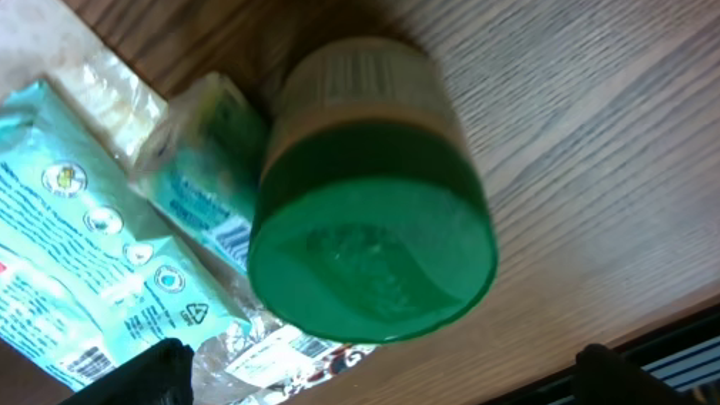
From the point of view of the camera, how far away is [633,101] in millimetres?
184

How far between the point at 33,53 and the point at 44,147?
33 millimetres

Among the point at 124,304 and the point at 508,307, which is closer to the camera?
the point at 124,304

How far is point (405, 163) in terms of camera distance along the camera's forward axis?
0.107m

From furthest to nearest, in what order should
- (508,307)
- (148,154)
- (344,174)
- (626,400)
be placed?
1. (508,307)
2. (148,154)
3. (344,174)
4. (626,400)

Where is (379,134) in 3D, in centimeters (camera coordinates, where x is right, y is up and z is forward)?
(0.5, 1.7, 11.3)

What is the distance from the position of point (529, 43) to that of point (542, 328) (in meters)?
0.197

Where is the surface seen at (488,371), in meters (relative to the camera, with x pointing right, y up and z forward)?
(0.092, -0.121, 0.325)

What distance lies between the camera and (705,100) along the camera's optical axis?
18.3 centimetres

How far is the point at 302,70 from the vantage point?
154mm

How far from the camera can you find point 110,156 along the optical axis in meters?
0.181

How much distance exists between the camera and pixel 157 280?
7.64 inches

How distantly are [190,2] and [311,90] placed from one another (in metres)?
0.057

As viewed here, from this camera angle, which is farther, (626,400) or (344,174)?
(344,174)

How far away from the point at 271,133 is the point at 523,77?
0.100m

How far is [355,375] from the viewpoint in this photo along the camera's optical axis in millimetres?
321

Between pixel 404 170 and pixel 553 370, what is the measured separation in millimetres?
287

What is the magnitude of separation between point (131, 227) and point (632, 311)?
286mm

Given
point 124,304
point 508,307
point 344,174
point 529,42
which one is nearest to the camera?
point 344,174

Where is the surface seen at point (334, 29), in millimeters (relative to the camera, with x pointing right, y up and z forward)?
(-9, 61, 163)

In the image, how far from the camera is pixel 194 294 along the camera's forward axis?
0.641ft

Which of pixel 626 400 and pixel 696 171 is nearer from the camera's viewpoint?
pixel 626 400

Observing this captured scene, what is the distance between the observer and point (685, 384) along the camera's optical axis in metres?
0.305
